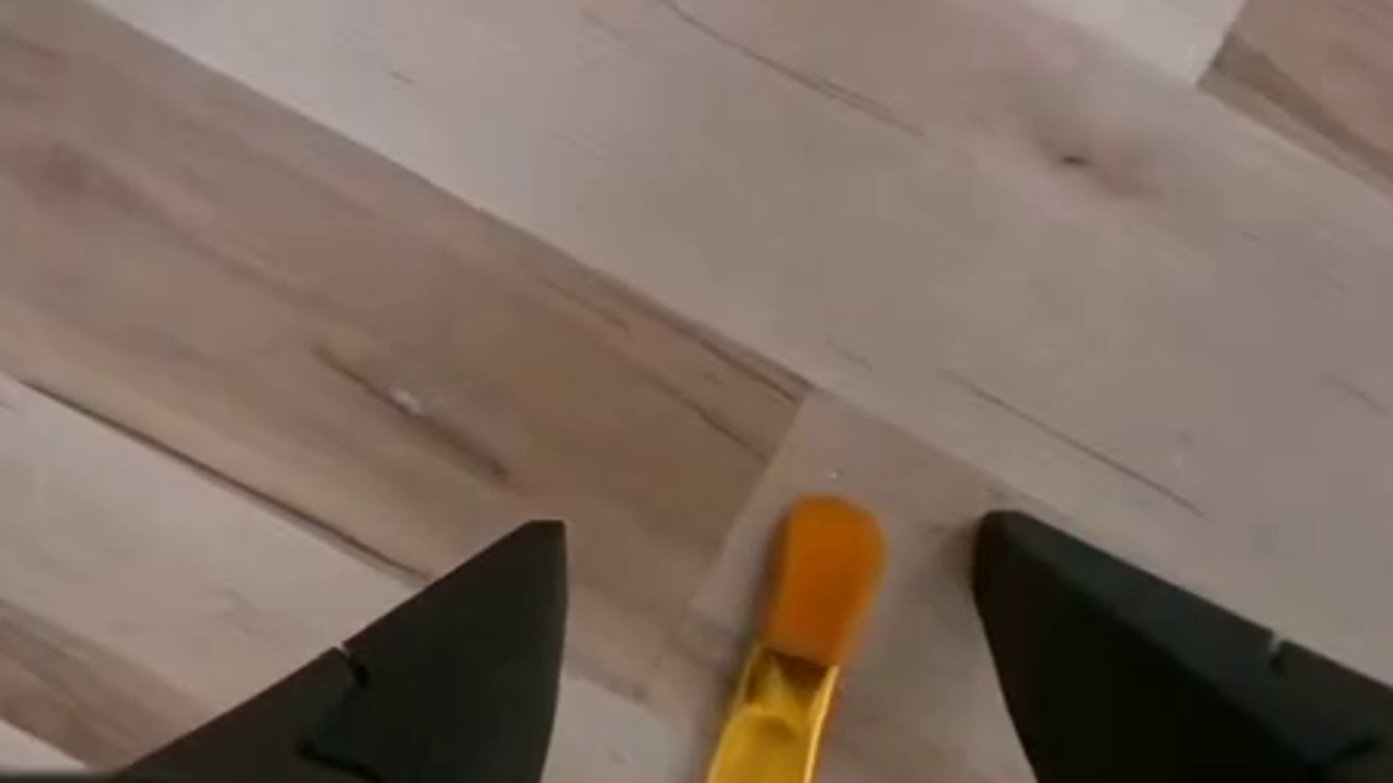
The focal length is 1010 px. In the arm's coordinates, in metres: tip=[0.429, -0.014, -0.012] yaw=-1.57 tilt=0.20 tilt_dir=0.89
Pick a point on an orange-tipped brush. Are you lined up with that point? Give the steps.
Orange-tipped brush: at (824, 564)
Spot straight below the gripper: (794, 549)
Offset right in the picture ≈ 0.004 m
Offset up in the picture ≈ 0.001 m
Picture right, in the arm's axes = (cos(yaw), sin(yaw)) = (cos(-1.57), sin(-1.57)) = (0.001, -1.000)
Picture up, in the arm's axes = (-sin(yaw), cos(yaw)) = (1.000, 0.001)
Move = offset right × picture right + offset up × picture up = 0.004 × (0.001, -1.000) + 0.001 × (1.000, 0.001) = (0.001, -0.004) m
Target = tip + move = (0.429, -0.014) + (0.001, -0.004) = (0.430, -0.018) m
Distance to move = √(0.001² + (-0.004)²) = 0.004 m
Lined up (within 0.02 m)? 0.004 < 0.02, so yes
